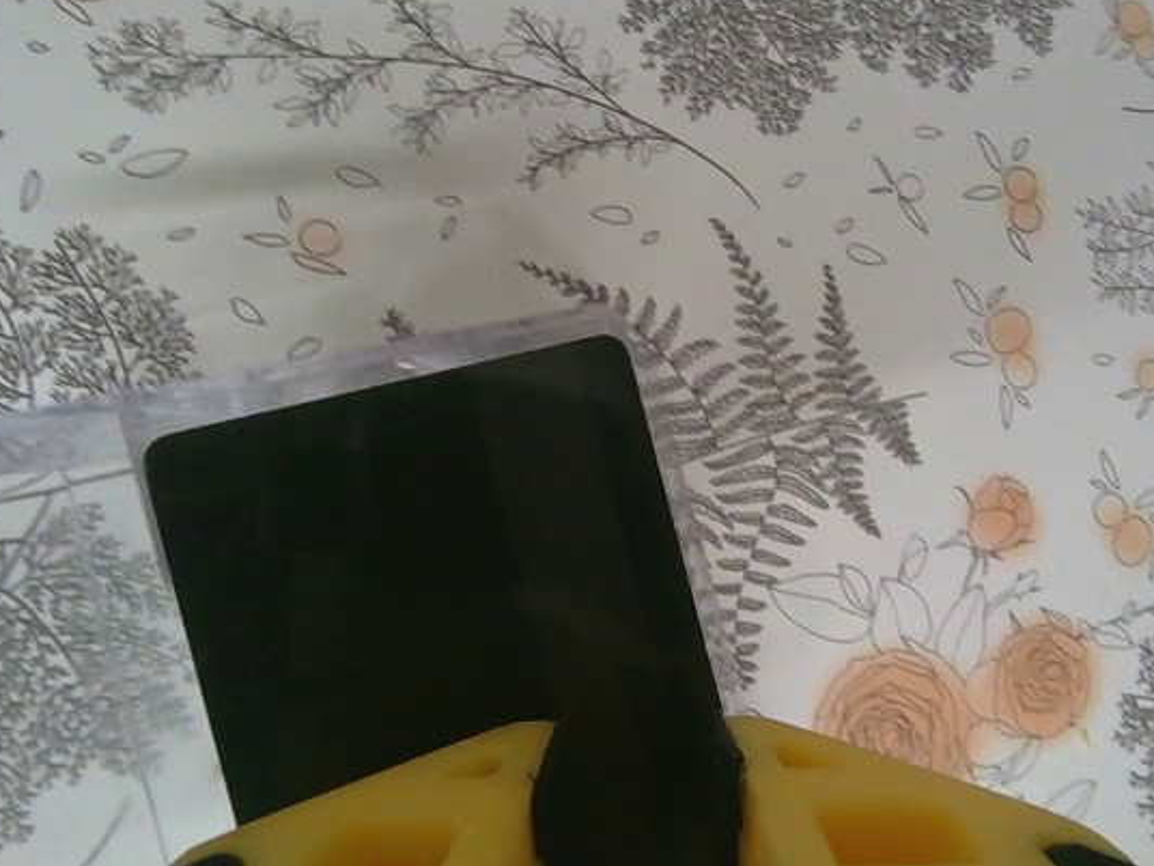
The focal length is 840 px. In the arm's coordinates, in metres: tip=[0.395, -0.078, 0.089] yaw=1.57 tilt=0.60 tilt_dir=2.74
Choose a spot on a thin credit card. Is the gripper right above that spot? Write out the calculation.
Thin credit card: pixel (375, 546)
Spot straight below the gripper: (614, 734)
Gap right in the image ~ -0.029 m
Gap up in the image ~ 0.024 m
Image right, in the arm's axes = (cos(yaw), sin(yaw)) = (cos(1.57), sin(1.57)) = (0.001, 1.000)
Image up, in the arm's axes = (-sin(yaw), cos(yaw)) = (-1.000, 0.001)
Move = gap right * image right + gap up * image up = -0.029 * (0.001, 1.000) + 0.024 * (-1.000, 0.001) = (-0.024, -0.029) m
New position = tip + move = (0.395, -0.078) + (-0.024, -0.029) = (0.371, -0.107) m
Distance to move = sqrt((-0.024)**2 + (-0.029)**2) = 0.038 m
Lined up (within 0.02 m)? 0.038 >= 0.02, so no
